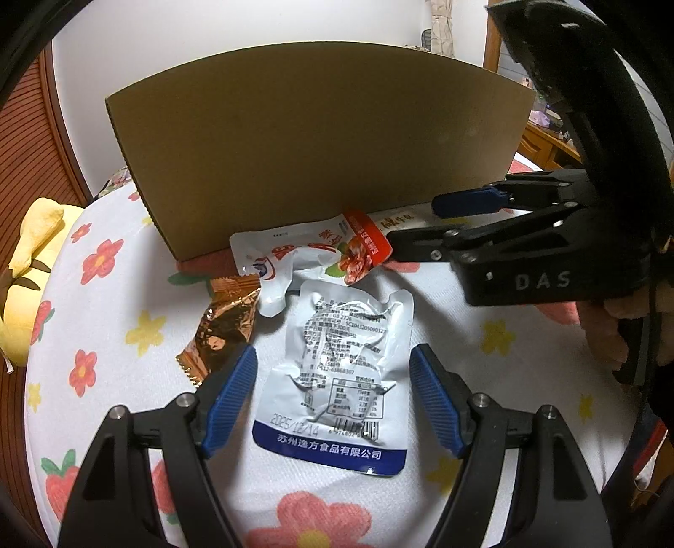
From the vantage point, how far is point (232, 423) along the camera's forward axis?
78 millimetres

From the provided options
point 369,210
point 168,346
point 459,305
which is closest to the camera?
point 168,346

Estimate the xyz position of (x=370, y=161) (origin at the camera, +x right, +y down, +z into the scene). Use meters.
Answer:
(0.022, -0.074, 0.149)

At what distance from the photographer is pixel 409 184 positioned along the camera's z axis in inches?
6.94

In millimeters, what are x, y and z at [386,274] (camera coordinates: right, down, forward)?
(31, -4, 154)

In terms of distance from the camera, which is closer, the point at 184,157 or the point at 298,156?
the point at 184,157

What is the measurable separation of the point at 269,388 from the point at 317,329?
0.035 m

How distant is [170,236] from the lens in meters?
0.138

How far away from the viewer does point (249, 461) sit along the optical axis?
0.088m

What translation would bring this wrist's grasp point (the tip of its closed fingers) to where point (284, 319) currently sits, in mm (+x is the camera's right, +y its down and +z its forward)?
(-26, -14, 3)

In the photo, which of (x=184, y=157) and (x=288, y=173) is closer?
(x=184, y=157)

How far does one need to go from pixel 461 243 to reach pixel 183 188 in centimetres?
14.3

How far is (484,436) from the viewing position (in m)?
0.055

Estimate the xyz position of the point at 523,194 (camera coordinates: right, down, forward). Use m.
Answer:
(0.120, -0.055, 0.126)

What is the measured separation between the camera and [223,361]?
0.106 meters

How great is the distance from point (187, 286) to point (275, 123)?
0.110 metres

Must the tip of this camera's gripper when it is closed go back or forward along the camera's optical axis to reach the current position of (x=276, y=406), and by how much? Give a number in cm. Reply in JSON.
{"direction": "back", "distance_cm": 3.0}

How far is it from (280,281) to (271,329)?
0.025 metres

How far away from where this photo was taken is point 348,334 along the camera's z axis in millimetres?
109

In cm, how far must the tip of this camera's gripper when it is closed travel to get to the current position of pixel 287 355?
2.7

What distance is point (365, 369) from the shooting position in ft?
0.337

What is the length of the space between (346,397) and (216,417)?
0.052 m

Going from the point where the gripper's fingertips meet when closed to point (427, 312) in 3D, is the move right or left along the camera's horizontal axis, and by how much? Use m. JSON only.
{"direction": "right", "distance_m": 0.052}

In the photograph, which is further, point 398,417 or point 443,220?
point 443,220

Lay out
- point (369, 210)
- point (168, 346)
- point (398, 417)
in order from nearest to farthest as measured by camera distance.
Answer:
1. point (398, 417)
2. point (168, 346)
3. point (369, 210)

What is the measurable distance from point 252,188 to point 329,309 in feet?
0.266

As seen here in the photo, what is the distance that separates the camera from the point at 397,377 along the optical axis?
0.107 meters
